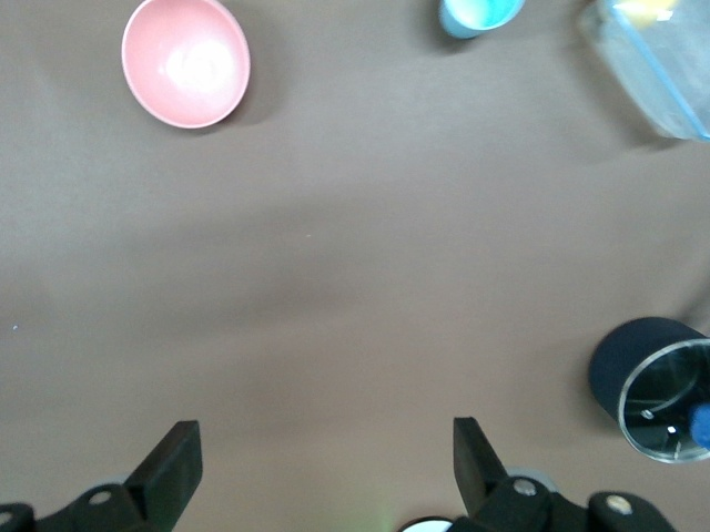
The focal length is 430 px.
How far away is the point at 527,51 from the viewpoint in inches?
19.53

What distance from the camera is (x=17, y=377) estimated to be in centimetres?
62.0

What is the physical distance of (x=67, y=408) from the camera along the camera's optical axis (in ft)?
2.080

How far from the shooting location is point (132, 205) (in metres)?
0.550

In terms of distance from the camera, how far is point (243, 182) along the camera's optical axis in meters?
0.541

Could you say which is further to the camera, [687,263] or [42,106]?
[687,263]

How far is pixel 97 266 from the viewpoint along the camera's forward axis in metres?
0.573

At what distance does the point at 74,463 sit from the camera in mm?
661

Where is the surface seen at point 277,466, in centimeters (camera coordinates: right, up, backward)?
(-12.3, -30.6, -65.8)

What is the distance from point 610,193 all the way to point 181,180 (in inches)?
21.39

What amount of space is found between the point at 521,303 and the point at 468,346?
3.68 inches

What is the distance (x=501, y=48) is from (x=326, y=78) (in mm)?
207

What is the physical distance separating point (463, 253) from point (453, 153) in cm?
12.8

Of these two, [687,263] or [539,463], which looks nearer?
[687,263]

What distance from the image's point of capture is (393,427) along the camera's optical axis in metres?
0.637

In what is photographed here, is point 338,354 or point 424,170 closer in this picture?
point 424,170

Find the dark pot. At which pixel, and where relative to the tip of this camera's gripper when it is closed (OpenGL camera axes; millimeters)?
(655,385), offset (413, -99, -411)

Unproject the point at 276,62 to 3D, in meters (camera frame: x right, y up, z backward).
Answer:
(-0.095, 0.242, -0.502)
